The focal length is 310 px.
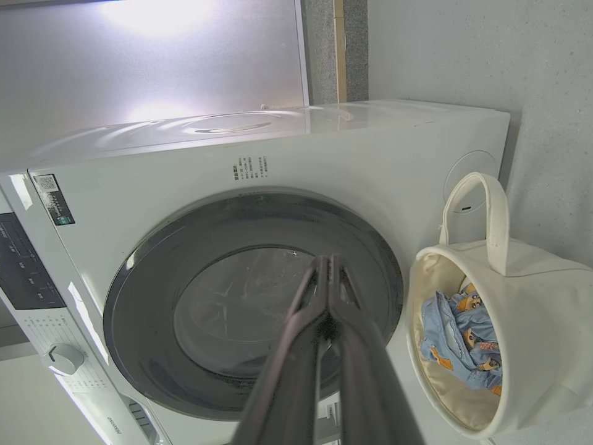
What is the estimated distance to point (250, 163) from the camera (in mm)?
423

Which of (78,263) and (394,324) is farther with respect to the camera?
(394,324)

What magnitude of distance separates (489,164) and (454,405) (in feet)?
1.38

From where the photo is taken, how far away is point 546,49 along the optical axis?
419 mm

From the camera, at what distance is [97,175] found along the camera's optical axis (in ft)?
1.34

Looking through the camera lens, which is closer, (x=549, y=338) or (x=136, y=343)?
(x=549, y=338)

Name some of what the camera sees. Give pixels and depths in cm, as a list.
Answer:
- door (251, 303): 55.8 cm

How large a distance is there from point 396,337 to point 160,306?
42.8cm

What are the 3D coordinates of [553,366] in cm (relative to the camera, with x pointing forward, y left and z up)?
(32.5, -30.6, -17.3)

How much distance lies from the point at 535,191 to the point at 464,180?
0.638 feet

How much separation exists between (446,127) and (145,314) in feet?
1.74

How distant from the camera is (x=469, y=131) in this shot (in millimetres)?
444

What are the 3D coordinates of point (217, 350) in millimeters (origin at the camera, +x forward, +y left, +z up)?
(577, 143, -235)

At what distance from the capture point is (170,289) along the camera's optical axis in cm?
46.9

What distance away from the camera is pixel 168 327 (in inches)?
19.93

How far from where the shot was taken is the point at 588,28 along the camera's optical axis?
0.36 metres

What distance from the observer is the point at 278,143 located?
0.42 m

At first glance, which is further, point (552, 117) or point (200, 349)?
point (200, 349)
